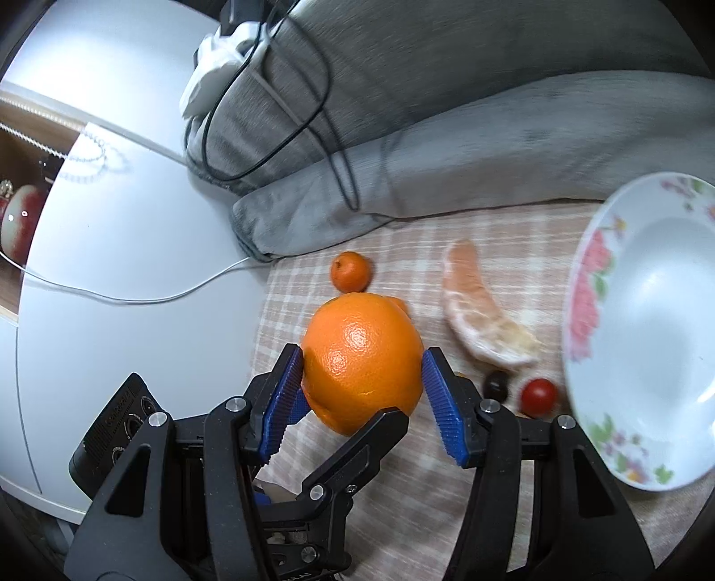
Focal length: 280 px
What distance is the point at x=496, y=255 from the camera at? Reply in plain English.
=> Around 7.3 in.
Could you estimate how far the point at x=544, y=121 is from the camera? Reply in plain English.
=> I'd estimate 4.6 in.
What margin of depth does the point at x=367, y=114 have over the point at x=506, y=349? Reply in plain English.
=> About 2.3 in.
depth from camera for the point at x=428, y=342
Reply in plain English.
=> That's 8.1 in.
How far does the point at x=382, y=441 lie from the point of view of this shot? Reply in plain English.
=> Its depth is about 3.9 in.
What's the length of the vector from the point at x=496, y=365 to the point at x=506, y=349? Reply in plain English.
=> About 0.5 in.
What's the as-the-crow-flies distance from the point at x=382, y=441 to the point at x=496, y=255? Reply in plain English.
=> Close to 6.0 in.
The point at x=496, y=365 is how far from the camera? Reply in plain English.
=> About 6.0 in from the camera.
